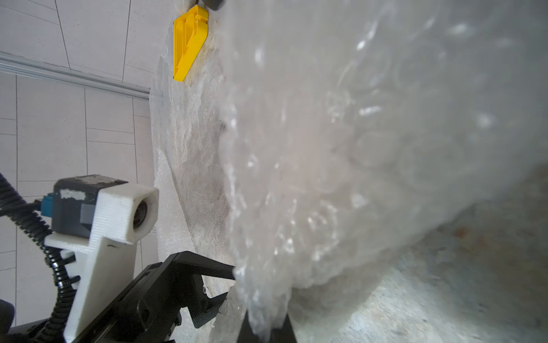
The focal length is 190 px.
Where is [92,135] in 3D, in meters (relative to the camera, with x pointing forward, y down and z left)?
(0.606, -0.134, 0.547)

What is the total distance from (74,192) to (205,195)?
0.196 m

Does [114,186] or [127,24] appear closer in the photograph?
[114,186]

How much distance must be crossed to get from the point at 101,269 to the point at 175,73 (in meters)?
0.340

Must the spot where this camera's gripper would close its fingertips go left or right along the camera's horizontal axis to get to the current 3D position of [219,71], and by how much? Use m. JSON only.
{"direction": "left", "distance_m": 0.064}

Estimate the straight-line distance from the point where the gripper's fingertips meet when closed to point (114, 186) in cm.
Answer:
11.7

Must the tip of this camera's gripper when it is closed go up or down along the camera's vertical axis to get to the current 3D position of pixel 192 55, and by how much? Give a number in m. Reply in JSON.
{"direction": "up", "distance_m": 0.243}

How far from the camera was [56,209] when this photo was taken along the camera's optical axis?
0.112 meters

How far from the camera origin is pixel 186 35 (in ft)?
1.018

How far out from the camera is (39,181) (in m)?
0.524

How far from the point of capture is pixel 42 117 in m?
0.546

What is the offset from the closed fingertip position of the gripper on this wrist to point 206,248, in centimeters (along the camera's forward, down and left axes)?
(22.0, 5.4, 9.9)

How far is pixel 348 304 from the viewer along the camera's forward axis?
0.128 meters

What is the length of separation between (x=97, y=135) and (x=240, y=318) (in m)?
0.732

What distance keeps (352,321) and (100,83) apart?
0.855 m

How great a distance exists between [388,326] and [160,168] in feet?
1.851

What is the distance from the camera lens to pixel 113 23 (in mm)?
468

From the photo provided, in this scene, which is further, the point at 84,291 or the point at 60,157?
the point at 60,157

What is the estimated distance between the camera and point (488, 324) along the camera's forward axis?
0.268 feet

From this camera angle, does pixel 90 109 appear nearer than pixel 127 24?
No

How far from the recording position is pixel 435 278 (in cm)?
9.4

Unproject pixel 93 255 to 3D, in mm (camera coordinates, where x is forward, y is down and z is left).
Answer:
(114, 42, 103)

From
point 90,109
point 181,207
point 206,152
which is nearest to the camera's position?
point 206,152

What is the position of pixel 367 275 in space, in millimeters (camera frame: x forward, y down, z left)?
(118, 54, -63)

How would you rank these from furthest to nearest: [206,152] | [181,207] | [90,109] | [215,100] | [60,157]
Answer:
[90,109] > [60,157] > [181,207] > [206,152] > [215,100]

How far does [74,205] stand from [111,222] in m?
0.023

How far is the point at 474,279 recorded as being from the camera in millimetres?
84
